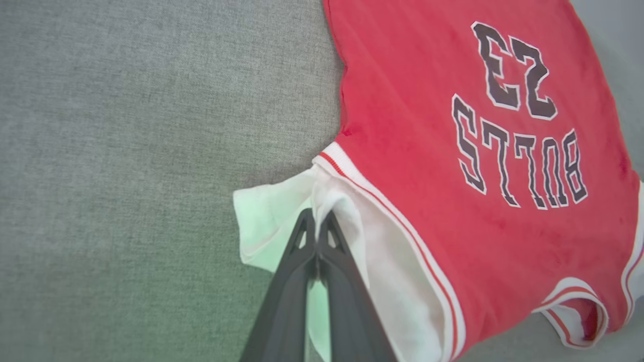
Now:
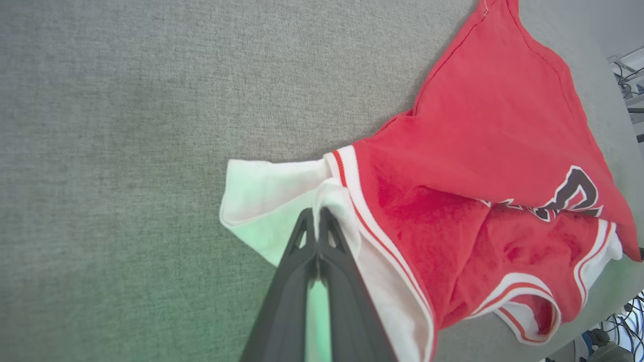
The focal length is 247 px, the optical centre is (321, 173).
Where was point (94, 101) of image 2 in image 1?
[247, 75]
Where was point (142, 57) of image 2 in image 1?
[283, 47]
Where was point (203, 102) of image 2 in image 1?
[325, 89]
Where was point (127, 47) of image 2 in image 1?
[272, 37]
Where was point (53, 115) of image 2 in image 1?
[216, 82]
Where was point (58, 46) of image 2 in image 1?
[221, 29]
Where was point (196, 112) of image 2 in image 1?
[319, 96]
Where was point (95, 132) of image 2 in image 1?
[246, 100]
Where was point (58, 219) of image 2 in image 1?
[213, 161]
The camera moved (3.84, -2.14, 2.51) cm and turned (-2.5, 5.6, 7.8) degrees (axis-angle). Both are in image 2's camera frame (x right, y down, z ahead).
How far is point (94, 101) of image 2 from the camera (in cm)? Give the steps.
Same point in image 1: (247, 75)
Lens distortion: too large to triangulate
Depth by eye ≈ 10.4 cm
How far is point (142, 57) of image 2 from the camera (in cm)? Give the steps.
Same point in image 1: (283, 47)
Lens distortion: small
With the camera's turn undone = (283, 47) rotated by (2.5, -5.6, -7.8) degrees = (238, 38)
Disparity in x = 238 - 142 = 96 px
Pixels from centre = 238 - 321 = -83 px
Depth = (focal length * move right - pixels from centre * move ahead) / disparity = (247 * 3.84 - (-83) * 2.51) / 96 = (948.48 - (-208.33)) / 96 = 1156.81 / 96 = 12.1 cm
